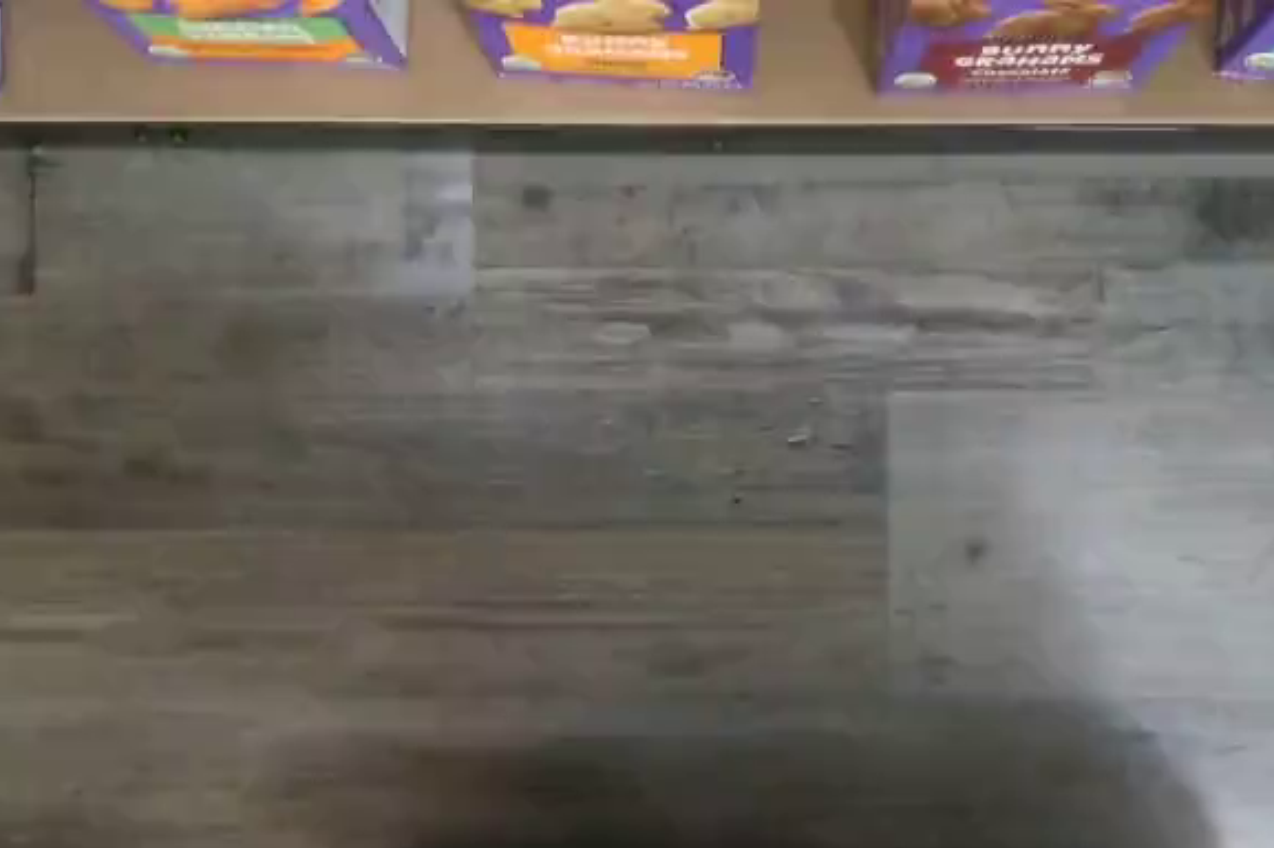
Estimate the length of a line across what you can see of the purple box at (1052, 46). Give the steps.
True span ≈ 14.2 cm
Opposite edges: (884, 46), (1180, 46)
Apparent span = 1180 - 884 = 296 px
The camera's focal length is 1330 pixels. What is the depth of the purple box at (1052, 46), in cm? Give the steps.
Depth = focal length · true span / apparent span = 1330 · 14.2 / 296 = 63.8 cm
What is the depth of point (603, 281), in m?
0.796
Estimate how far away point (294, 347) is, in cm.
80.1
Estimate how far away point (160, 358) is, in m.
0.802
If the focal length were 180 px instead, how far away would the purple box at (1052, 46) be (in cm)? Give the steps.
Depth = focal length · true span / apparent span = 180 · 14.2 / 296 = 8.6 cm
